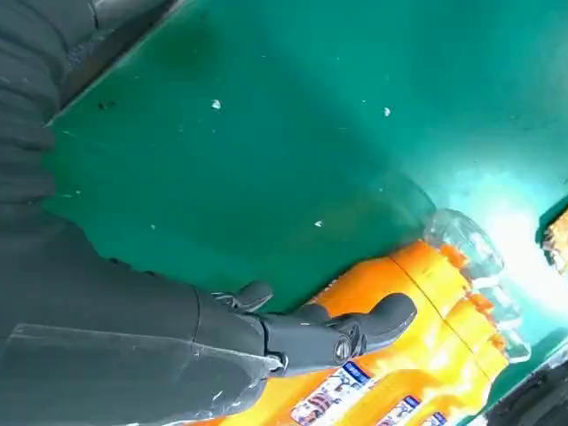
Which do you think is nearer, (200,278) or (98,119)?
(98,119)

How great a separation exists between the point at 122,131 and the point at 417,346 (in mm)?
203

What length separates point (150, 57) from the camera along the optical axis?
0.485 feet

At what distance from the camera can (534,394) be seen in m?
0.690

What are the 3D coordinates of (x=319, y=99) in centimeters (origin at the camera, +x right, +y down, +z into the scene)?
(1.7, -5.5, 18.5)

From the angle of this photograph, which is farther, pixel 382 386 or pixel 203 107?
pixel 382 386

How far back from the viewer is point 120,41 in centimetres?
14.1

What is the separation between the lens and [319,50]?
171 millimetres

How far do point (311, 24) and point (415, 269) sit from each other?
158 millimetres

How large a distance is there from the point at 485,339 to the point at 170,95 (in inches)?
12.00

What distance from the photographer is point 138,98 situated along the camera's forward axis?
0.154 m

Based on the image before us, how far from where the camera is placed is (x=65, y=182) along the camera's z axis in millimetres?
162

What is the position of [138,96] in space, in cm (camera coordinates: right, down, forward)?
(-5.6, -4.5, 15.4)

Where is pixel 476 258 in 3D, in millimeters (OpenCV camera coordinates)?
(124, 30, 237)

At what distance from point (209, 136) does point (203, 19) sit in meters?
0.048

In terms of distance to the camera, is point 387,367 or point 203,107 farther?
point 387,367

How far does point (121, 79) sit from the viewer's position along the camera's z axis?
5.83 inches

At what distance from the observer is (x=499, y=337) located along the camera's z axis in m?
0.378

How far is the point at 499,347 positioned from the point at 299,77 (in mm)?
356

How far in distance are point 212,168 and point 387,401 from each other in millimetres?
238

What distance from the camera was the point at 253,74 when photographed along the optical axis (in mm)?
166
